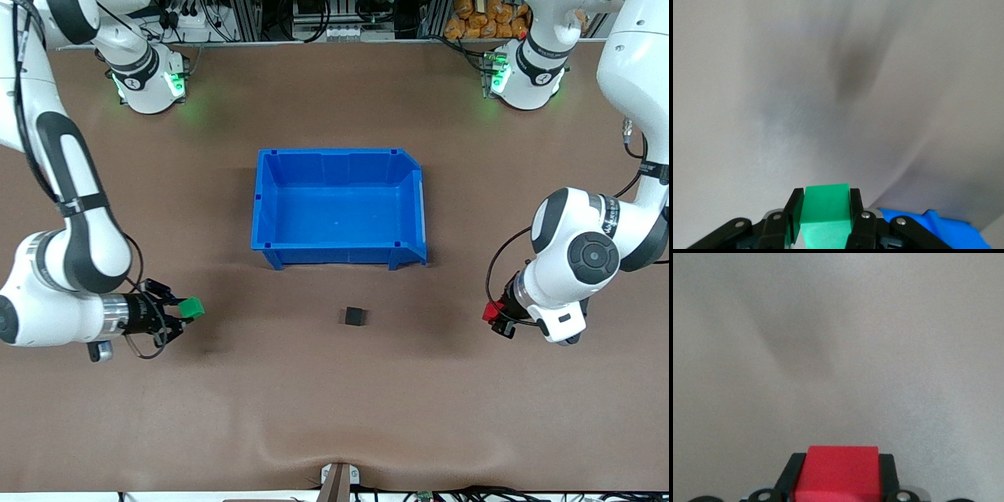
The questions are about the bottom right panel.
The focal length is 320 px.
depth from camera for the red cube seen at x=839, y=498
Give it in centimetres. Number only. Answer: 12.9
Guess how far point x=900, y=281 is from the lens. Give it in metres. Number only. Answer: 0.249
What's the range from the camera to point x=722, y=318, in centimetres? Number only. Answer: 26.4
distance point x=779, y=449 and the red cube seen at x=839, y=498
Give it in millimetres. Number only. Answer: 171
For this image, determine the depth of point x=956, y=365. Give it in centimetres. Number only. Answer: 26.3
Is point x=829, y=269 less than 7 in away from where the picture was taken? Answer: Nope.
